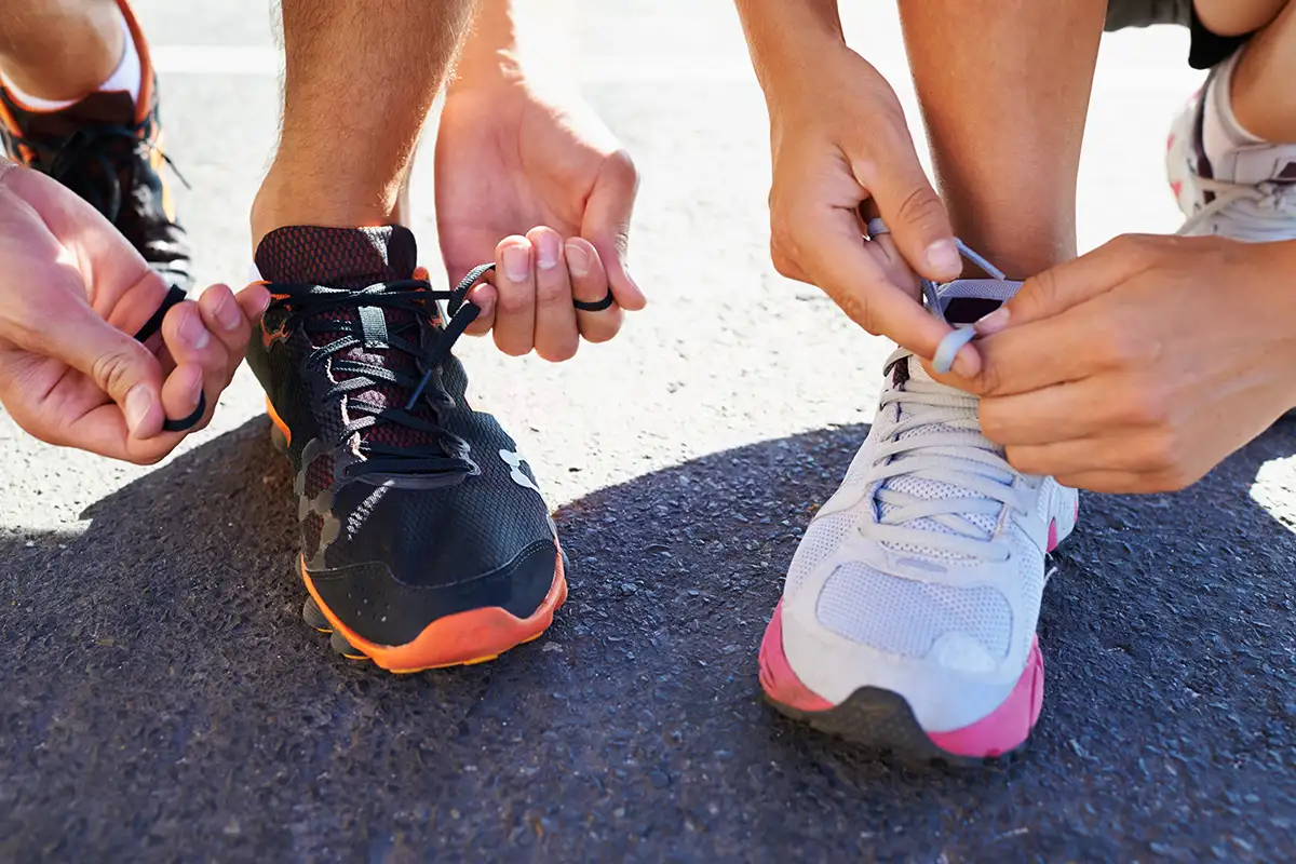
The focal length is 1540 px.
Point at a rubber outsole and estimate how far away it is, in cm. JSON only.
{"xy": [440, 632], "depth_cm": 59.1}
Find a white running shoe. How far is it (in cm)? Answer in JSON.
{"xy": [920, 579], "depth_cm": 57.2}
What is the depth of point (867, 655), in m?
0.554
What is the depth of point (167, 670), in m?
0.617
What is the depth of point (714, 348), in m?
0.860
